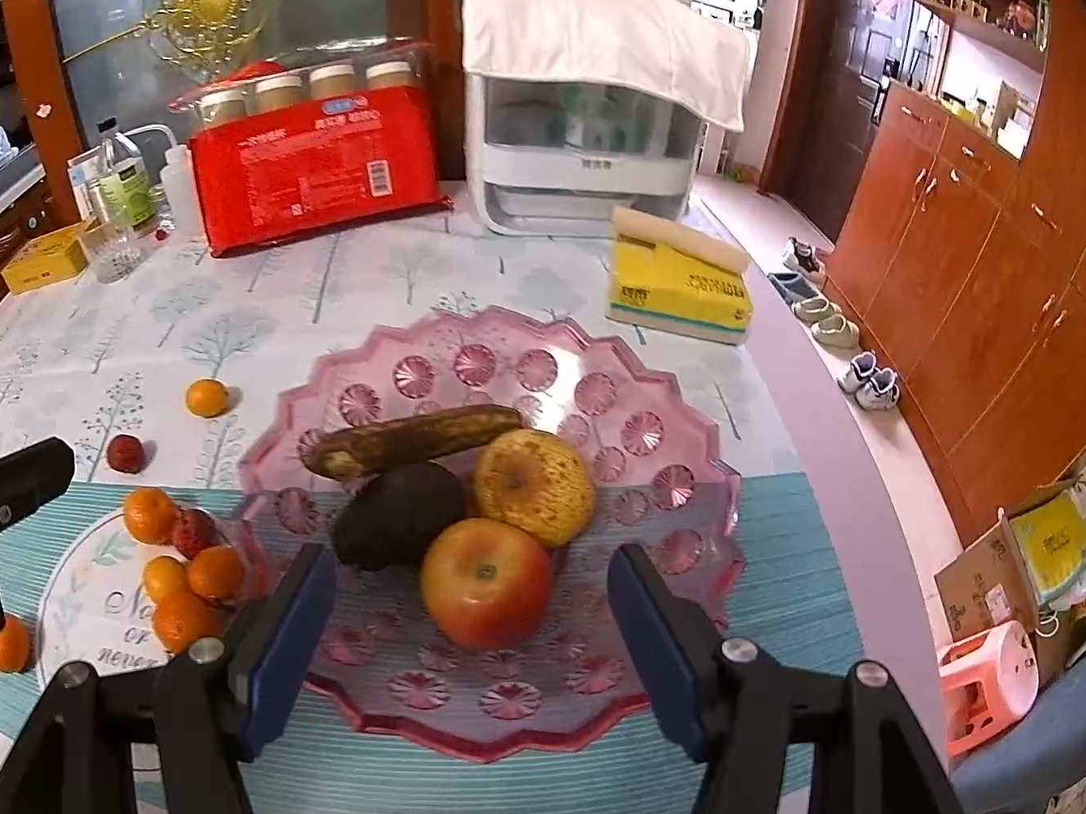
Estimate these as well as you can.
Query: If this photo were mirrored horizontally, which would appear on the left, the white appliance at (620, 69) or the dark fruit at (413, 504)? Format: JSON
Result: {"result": "the white appliance"}
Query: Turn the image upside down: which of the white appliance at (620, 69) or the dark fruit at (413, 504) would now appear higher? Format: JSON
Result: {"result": "the dark fruit"}
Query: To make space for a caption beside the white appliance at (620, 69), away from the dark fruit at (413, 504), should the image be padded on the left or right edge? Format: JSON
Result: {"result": "right"}
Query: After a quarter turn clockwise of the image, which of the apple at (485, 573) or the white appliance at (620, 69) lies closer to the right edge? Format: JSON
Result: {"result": "the white appliance"}
